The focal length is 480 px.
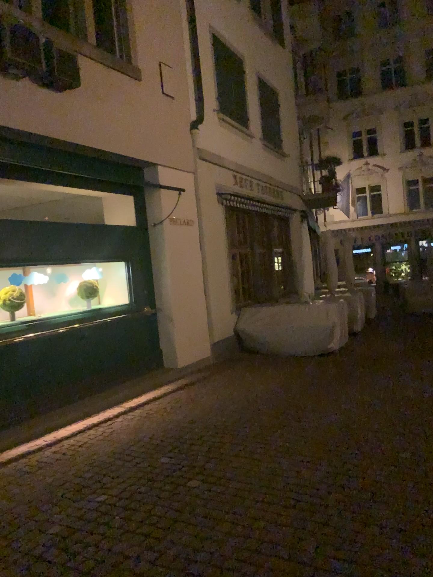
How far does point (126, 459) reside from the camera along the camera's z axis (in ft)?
13.5

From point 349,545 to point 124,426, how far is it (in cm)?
281

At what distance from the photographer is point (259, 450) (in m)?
4.18

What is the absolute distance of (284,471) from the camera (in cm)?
374

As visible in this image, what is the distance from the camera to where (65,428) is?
4.91 m

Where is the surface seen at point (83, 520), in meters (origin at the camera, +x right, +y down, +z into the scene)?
(-0.87, 1.56, 3.16)

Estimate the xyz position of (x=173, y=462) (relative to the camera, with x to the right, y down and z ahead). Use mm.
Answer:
(-349, 1502, 4023)

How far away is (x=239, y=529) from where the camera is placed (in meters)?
2.94

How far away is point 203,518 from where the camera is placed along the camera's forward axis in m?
3.09

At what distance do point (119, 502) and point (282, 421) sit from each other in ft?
6.81

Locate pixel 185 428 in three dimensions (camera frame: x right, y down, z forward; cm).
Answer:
(-31, 147, 485)

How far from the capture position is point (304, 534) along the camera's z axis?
2857mm

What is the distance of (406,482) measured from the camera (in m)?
3.48

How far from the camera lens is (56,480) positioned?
3.79m
